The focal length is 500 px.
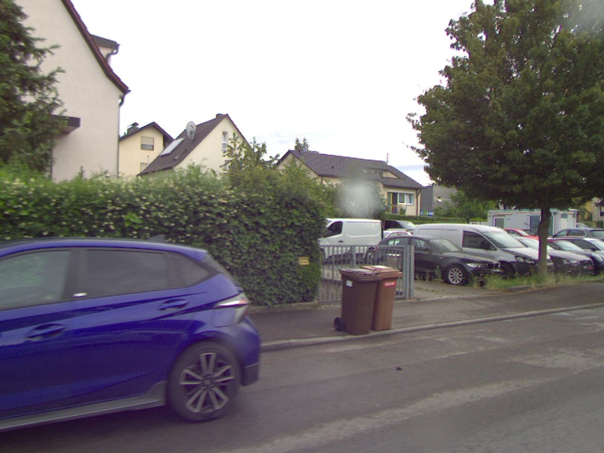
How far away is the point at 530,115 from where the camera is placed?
11943mm

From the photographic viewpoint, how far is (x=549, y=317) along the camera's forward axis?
9371mm

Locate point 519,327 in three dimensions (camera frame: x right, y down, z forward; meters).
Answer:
(3.38, 1.52, 8.28)

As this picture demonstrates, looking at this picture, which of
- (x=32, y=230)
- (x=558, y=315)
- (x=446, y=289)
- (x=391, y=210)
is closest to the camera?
(x=32, y=230)

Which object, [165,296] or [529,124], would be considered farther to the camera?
[529,124]

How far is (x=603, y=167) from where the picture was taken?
511 inches

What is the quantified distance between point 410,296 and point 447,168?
221 inches

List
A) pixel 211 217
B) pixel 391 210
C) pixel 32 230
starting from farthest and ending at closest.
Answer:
pixel 391 210, pixel 211 217, pixel 32 230

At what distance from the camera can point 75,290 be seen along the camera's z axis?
11.6ft

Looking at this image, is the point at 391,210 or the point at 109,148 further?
the point at 391,210

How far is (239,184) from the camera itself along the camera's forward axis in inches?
344

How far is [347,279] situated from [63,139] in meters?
10.8

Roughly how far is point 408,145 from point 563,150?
152 inches

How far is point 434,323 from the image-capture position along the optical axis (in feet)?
27.9

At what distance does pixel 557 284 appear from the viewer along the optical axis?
13544 mm

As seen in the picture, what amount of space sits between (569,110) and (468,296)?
14.7ft

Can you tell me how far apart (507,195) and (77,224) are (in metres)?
12.7

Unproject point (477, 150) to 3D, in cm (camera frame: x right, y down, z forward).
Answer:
(443, -186, 1334)

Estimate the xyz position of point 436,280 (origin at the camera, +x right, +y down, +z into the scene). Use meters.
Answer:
(3.73, 1.45, 14.54)

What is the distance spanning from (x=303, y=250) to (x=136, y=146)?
4758 cm

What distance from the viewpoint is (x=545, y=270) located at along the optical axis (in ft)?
47.8

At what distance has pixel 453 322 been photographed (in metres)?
8.59

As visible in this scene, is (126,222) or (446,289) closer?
(126,222)
